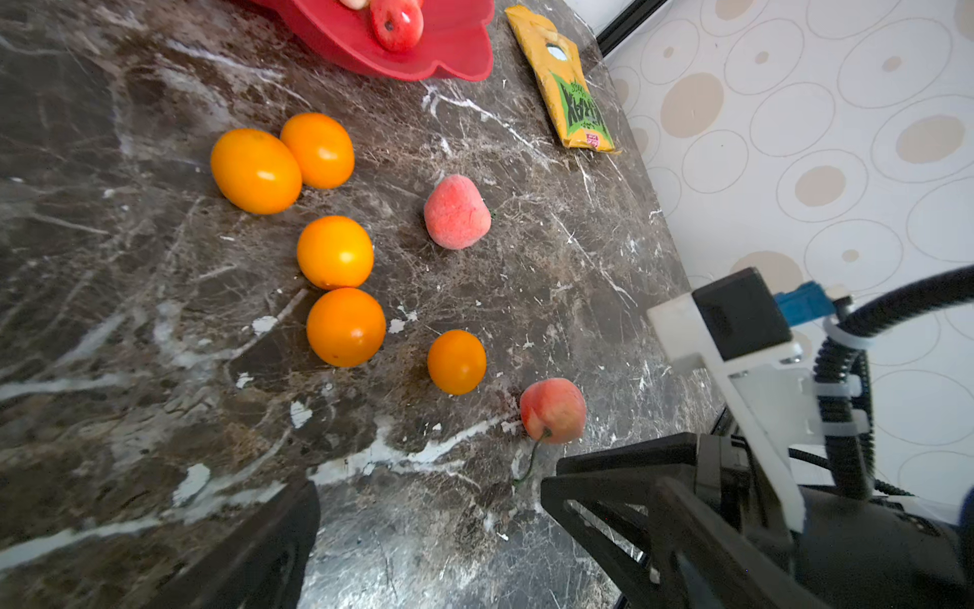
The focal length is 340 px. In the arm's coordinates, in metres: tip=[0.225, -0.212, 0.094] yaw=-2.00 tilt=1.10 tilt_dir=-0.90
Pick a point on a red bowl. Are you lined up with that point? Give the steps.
Red bowl: at (451, 54)
Going straight down, the gripper lands at: (353, 491)
Gap right in the picture ≈ 0.012 m
Gap up in the picture ≈ 0.269 m
Picture right, in the arm's axes = (cos(yaw), sin(yaw)) = (cos(-2.00), sin(-2.00)) = (-0.416, -0.909)
Picture up, in the arm's axes = (-sin(yaw), cos(yaw)) = (0.909, -0.416)
Move = gap right × picture right + gap up × picture up = 0.012 × (-0.416, -0.909) + 0.269 × (0.909, -0.416) = (0.240, -0.123) m
Target = tip + move = (0.225, -0.212) + (0.240, -0.123) = (0.465, -0.335) m
Length of the move = √(0.240² + (-0.123)²) = 0.270 m
Lined up (within 0.02 m)? 0.270 ≥ 0.02, so no
